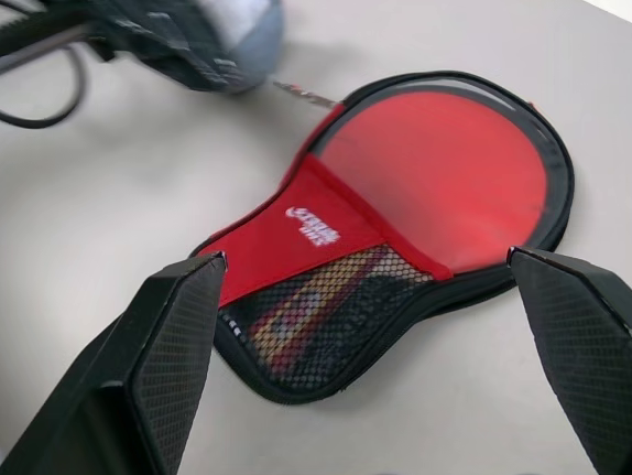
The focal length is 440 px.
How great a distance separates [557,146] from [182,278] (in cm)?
29.0

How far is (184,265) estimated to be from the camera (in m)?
0.092

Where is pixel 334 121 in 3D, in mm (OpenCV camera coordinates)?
(13, -81, 301)

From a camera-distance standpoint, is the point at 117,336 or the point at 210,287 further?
the point at 210,287

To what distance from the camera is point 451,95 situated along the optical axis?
12.27 inches

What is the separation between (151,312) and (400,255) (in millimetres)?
194

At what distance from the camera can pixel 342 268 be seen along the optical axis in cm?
24.7

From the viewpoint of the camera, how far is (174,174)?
12.55 inches

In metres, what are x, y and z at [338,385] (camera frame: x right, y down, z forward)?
(0.011, 0.074, 0.218)

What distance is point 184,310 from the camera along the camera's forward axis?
0.078m

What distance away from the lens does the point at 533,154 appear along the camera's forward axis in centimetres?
28.7

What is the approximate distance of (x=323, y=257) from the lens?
0.250 m

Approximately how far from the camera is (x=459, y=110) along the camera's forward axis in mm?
305

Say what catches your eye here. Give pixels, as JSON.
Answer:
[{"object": "table tennis paddle", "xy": [447, 173]}]

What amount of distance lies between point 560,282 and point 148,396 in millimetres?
76

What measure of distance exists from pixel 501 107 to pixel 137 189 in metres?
0.269

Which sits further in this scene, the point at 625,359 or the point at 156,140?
the point at 156,140
